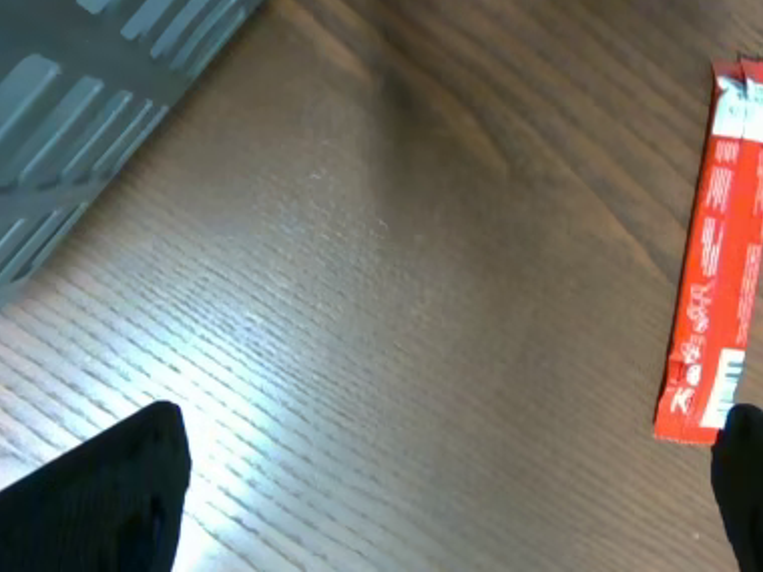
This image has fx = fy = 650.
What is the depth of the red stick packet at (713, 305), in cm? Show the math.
Actual size ≈ 15.7 cm
Opposite edges: (691, 441), (754, 59)
Apparent size = sqrt((754 - 691)^2 + (441 - 59)^2) = 387 px
Distance = focal length * actual size / apparent size = 650 * 15.7 / 387 = 26.4 cm
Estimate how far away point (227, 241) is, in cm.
24.1
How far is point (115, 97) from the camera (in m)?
0.159
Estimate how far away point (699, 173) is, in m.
0.266
